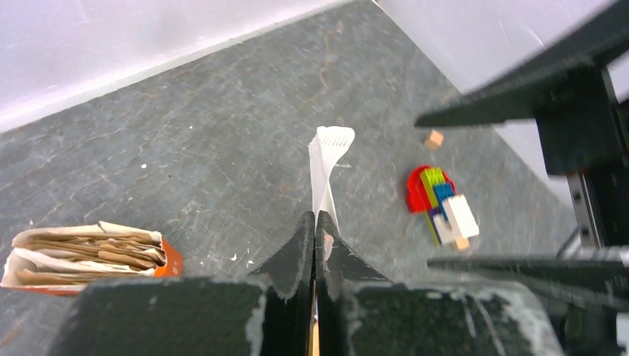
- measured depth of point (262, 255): 0.490 m.
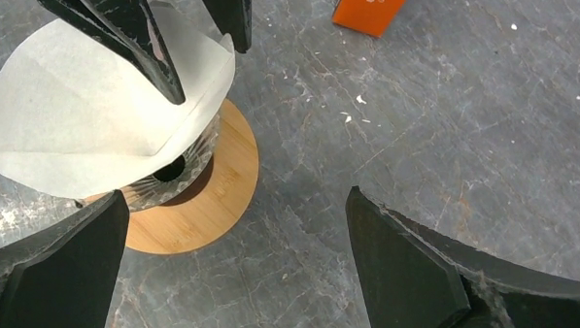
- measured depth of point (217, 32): 0.410 m.
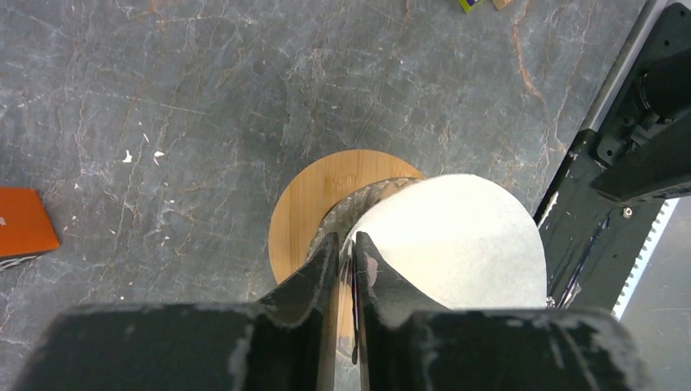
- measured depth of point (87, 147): 0.293 m.
